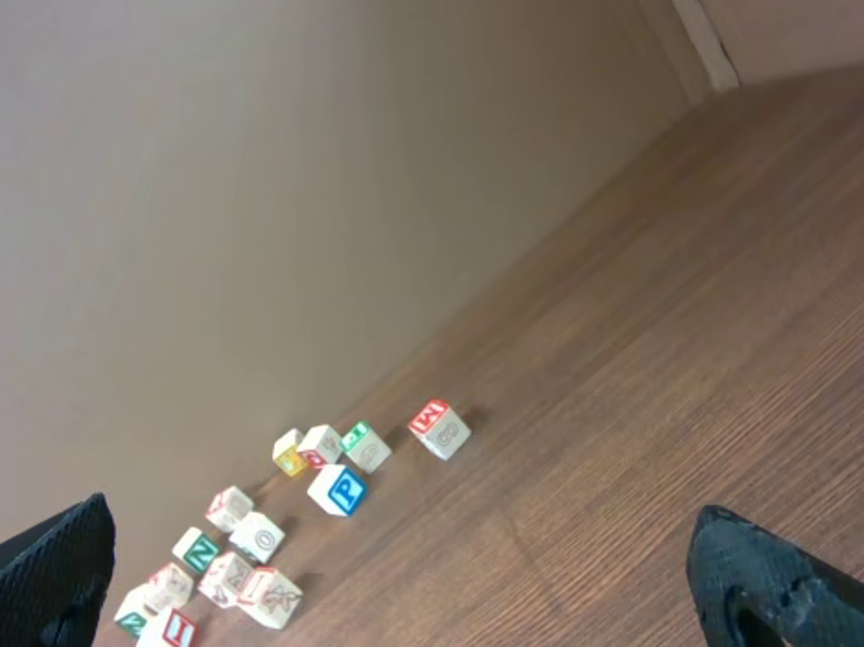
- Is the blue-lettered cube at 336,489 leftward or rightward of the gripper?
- Left.
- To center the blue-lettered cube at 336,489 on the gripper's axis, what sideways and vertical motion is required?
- Left 5.5 cm, then down 26.2 cm.
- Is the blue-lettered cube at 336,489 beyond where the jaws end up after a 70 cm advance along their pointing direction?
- No.
